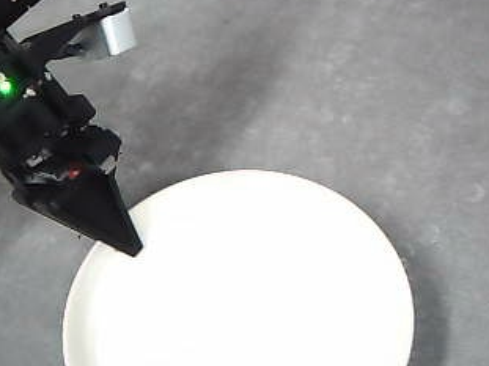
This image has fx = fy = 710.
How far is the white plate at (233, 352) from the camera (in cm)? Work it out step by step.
True size ≈ 21.1 cm
Edges: (63, 329), (412, 329)
Size in the image = 412 - 63 = 349 px
Distance = focal length · true size / size in the image = 710 · 21.1 / 349 = 42.9 cm
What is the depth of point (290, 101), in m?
0.54
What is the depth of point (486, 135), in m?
0.48
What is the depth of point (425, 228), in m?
0.46
